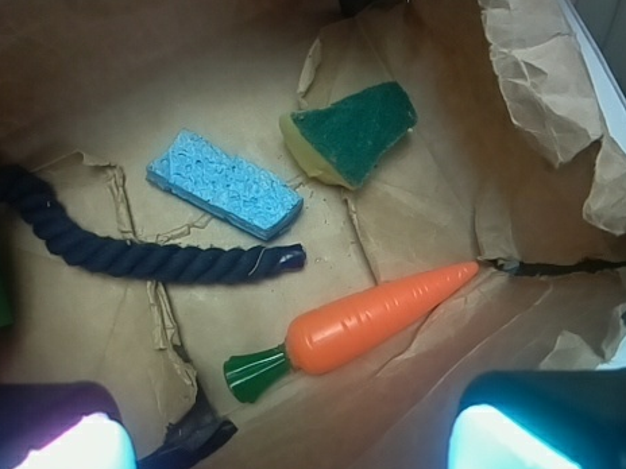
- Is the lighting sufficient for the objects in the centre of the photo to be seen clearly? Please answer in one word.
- Yes
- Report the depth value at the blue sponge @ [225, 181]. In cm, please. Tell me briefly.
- 20.5 centimeters, roughly.
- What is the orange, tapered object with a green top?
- It is a plastic-looking carrot.
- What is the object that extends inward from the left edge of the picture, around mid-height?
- It is a dark, twisted rope.
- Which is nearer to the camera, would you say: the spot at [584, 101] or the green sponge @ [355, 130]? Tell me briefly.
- The closer one is the spot at [584, 101].
